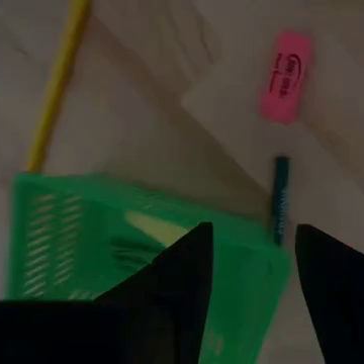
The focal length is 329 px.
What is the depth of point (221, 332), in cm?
23.7
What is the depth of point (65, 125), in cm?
22.5
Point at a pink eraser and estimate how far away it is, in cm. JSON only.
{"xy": [287, 76], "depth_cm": 19.6}
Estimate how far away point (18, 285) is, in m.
0.19
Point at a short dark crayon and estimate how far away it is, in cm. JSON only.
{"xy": [280, 197], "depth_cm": 21.5}
